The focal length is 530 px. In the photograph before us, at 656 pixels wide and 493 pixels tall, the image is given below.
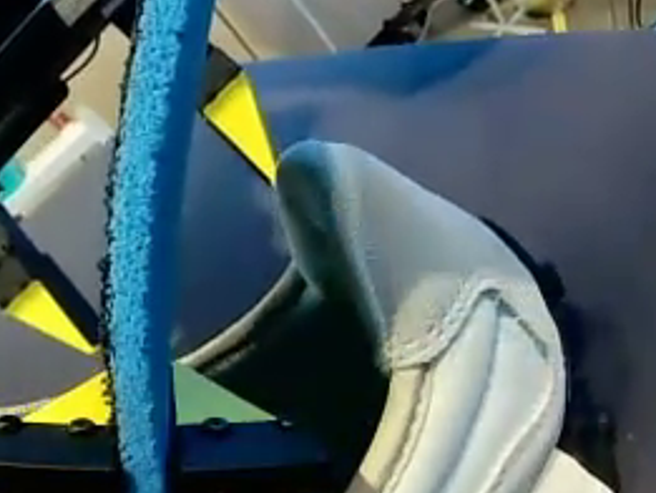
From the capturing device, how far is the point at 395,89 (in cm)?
37.9

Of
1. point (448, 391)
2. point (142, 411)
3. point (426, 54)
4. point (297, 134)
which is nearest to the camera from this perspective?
point (142, 411)

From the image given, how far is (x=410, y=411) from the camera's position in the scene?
9.2 centimetres

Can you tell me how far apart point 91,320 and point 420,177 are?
18.8 cm

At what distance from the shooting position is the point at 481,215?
0.803 ft

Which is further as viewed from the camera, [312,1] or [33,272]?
[312,1]

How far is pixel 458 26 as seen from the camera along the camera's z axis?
2175 mm

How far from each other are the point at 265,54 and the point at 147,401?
2223mm

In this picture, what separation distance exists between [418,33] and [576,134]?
7.591ft

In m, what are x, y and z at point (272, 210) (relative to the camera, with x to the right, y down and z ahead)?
(-0.038, -0.025, 0.362)

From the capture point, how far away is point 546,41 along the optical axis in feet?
0.990

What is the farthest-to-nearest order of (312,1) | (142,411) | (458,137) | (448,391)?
(312,1)
(458,137)
(448,391)
(142,411)

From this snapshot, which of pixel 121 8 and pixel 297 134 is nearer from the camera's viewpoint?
pixel 121 8

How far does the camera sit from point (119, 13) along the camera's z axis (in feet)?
0.564

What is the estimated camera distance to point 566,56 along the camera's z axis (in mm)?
280

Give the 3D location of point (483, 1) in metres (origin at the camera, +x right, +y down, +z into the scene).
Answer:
(0.762, -1.021, 2.136)

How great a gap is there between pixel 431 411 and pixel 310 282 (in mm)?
51

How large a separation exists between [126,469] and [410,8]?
8.580 feet

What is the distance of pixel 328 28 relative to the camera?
7.368 feet

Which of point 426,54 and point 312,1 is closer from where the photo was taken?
point 426,54

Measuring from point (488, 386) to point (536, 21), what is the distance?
2.086m

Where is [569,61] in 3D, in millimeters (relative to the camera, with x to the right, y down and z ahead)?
(148, -96, 277)

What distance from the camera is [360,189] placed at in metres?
0.099
